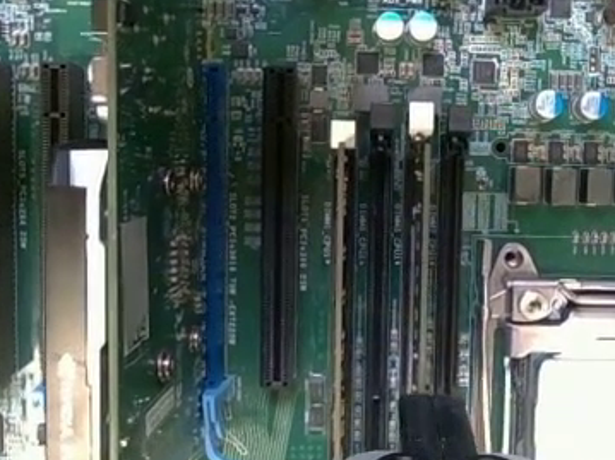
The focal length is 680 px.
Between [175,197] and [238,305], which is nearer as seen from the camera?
[175,197]

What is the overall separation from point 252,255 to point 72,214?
0.243 feet

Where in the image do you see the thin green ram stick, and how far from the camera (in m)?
[425, 272], 0.191 m

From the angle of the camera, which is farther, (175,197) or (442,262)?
(442,262)

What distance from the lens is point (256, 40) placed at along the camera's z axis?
19.3 centimetres

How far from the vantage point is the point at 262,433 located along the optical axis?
20.3 centimetres

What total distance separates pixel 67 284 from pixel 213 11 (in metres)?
0.097

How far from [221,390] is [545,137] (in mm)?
118

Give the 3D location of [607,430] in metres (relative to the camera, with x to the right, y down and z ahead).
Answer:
(0.086, 0.058, 0.188)

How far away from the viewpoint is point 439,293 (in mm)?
192

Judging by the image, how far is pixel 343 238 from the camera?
0.182 meters

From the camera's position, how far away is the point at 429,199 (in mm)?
184

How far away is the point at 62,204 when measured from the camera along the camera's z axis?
0.131 metres

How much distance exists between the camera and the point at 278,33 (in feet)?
0.631

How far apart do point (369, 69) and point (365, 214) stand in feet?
0.136

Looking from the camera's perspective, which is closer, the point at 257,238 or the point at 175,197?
the point at 175,197

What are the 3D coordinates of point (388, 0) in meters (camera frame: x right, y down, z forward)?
(0.023, -0.065, 0.189)

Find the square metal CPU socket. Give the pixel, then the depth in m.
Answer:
(609,358), 0.187 m

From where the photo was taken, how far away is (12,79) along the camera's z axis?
0.654 ft
